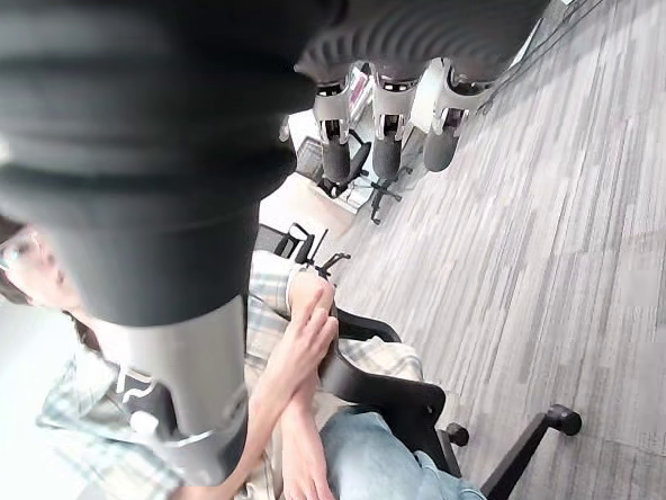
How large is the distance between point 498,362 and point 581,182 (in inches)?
26.91

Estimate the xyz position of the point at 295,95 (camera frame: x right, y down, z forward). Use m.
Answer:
(-0.007, -0.027, 0.063)

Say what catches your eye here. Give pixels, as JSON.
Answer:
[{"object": "office chair", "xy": [401, 404]}, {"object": "seated person", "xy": [300, 355]}]

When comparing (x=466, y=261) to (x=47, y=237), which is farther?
(x=466, y=261)

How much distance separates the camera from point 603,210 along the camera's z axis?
1145mm

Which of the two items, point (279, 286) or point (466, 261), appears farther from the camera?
point (466, 261)

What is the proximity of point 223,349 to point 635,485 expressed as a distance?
974 millimetres

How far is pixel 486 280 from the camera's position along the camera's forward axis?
149.3cm

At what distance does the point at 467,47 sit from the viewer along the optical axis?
0.272 feet

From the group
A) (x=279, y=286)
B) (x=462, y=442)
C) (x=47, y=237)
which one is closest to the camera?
(x=47, y=237)

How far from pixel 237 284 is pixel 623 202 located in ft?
4.382

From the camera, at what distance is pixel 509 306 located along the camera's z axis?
4.259 ft

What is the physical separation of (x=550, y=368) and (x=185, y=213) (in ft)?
3.917

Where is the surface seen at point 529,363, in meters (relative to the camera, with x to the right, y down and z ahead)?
(0.590, 0.343, 1.088)

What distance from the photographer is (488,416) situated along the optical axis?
3.678 feet

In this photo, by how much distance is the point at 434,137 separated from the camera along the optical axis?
0.176 metres

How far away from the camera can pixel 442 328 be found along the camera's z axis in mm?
1601

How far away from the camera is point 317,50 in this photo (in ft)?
0.249
